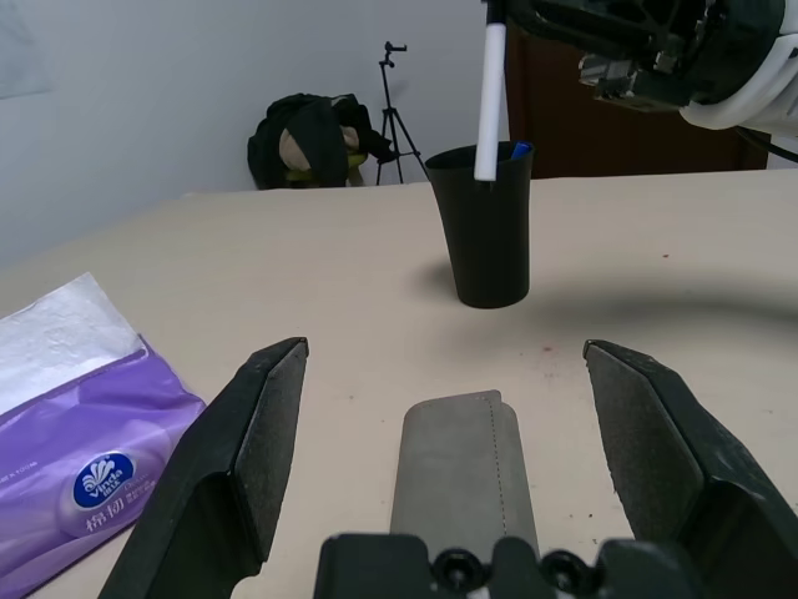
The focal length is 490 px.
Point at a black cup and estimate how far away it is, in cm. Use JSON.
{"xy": [483, 215], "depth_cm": 34.7}
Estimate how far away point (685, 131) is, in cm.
178.5
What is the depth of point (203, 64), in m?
1.56
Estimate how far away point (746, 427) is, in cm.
23.6
